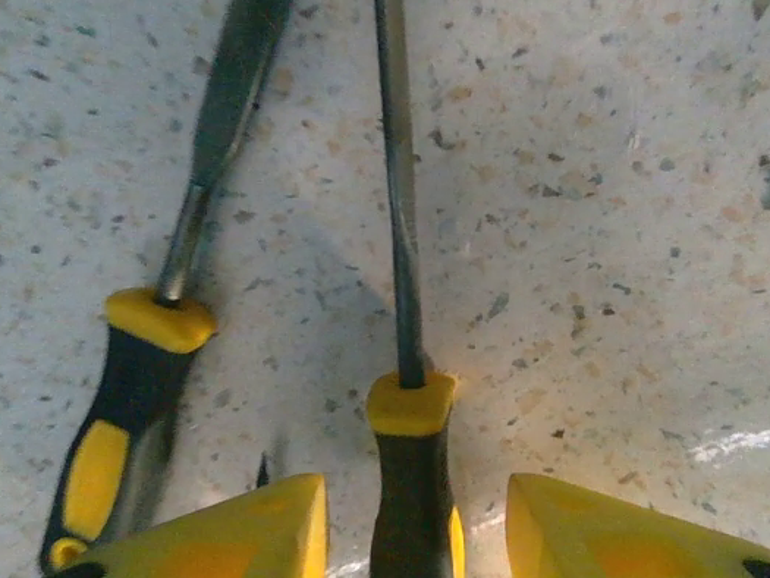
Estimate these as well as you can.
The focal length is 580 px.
If the arm on the image's right takes whichever of the two is further right, which does it take, the yellow-and-black screwdriver near x=417, y=547 or the black-and-yellow handle near x=121, y=449? the yellow-and-black screwdriver
Should someone push the black-and-yellow handle near x=121, y=449 rightward, as the camera sees it, to bring it within the gripper's reach? yes
